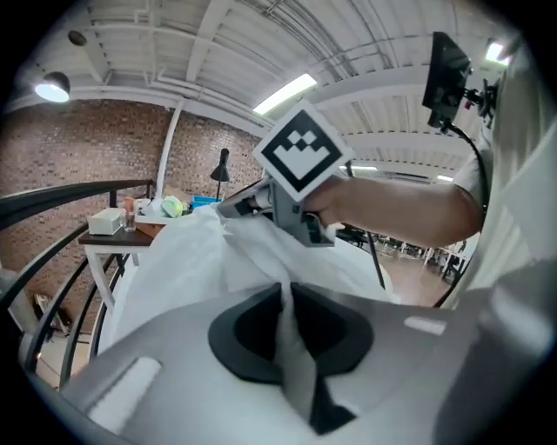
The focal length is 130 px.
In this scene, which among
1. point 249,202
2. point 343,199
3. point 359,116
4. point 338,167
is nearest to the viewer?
point 338,167

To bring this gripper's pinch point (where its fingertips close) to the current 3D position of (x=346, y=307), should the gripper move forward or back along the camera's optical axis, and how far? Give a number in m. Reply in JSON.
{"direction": "back", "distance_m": 0.045}

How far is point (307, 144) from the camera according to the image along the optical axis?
0.311ft

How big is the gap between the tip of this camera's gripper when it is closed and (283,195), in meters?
0.079

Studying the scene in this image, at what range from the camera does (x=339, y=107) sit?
1.955 metres

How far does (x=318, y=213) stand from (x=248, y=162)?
3124 mm

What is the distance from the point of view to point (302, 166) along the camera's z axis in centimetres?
10.3

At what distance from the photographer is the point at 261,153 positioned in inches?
4.24

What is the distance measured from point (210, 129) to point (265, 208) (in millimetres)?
3040

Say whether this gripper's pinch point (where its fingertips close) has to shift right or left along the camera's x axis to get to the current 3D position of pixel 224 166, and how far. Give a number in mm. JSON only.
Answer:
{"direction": "left", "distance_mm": 355}

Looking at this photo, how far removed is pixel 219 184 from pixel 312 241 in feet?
2.333

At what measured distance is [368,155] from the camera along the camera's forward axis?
11.571ft

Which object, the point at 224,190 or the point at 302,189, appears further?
the point at 224,190

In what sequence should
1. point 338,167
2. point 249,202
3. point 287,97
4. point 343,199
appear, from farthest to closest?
point 287,97
point 249,202
point 343,199
point 338,167

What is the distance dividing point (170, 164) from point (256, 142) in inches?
75.56

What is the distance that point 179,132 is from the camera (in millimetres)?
1817

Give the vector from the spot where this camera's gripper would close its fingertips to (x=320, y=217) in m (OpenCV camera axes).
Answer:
(0.039, -0.055, 0.047)

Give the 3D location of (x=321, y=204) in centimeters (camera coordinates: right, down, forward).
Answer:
(4.5, -1.7, 14.6)

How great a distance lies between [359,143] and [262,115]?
93.41 inches

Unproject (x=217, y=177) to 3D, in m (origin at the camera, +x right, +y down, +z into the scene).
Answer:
(-0.409, -0.263, 0.761)

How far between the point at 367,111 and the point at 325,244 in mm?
3066

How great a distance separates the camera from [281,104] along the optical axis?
89.26 inches

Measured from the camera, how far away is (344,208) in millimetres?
133

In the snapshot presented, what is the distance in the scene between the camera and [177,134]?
1.806 m

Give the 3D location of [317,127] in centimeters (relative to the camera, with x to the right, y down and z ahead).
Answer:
(2.7, -7.1, 8.7)

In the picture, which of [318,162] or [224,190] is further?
[224,190]

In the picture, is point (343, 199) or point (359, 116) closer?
point (343, 199)
